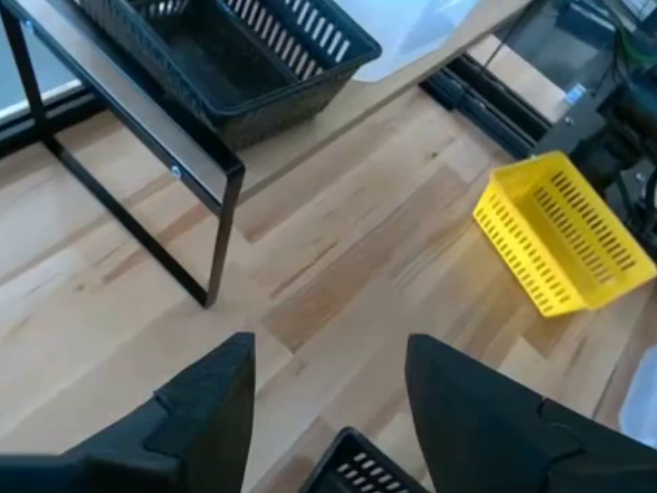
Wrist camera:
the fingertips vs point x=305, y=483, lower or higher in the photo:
Higher.
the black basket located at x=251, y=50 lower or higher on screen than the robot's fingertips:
Higher.
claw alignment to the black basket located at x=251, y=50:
Left: 0.038 m and up: 0.079 m.
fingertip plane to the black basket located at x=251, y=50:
0.250 m.
